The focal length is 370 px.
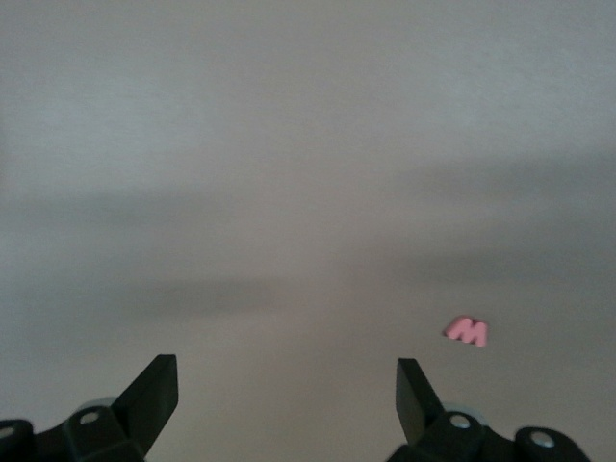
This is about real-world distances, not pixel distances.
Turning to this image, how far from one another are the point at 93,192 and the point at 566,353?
0.47 meters

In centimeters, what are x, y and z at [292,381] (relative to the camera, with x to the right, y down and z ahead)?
(-1.9, 14.8, 37.7)

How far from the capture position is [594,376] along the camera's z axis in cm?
36.3

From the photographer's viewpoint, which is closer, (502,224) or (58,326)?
(502,224)

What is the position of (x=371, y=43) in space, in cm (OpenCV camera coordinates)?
(4.9, -15.5, 30.1)

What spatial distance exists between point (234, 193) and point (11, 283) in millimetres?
242

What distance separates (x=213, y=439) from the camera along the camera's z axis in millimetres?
397

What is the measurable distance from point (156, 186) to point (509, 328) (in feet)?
1.17

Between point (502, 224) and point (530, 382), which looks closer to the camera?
point (502, 224)

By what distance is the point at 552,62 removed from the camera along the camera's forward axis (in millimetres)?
299

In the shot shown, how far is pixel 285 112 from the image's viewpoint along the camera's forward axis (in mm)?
315

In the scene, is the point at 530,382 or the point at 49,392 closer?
the point at 530,382

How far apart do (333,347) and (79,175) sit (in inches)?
11.23

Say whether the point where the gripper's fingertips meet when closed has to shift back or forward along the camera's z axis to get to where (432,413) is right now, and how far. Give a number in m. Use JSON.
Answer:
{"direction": "back", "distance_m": 0.050}

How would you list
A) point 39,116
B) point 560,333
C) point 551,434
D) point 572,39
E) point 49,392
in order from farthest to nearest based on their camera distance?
point 49,392, point 560,333, point 39,116, point 572,39, point 551,434

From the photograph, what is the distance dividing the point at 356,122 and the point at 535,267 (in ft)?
0.69

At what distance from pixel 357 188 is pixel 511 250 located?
0.15 meters

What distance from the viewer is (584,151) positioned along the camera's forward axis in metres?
0.32

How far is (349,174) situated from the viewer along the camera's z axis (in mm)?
326

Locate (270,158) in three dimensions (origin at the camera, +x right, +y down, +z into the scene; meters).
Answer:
(-0.035, -0.067, 0.325)

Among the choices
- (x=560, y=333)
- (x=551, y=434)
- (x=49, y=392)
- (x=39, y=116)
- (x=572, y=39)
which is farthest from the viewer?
(x=49, y=392)

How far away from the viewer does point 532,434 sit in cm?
9.7

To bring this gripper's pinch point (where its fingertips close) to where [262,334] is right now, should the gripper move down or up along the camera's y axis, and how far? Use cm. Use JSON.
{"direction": "down", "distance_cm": 3.5}

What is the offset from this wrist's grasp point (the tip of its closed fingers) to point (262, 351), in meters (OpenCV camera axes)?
(-0.038, 0.054, 0.205)

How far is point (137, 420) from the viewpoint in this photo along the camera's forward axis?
0.383ft

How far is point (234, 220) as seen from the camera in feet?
1.11

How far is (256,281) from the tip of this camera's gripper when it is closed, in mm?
193
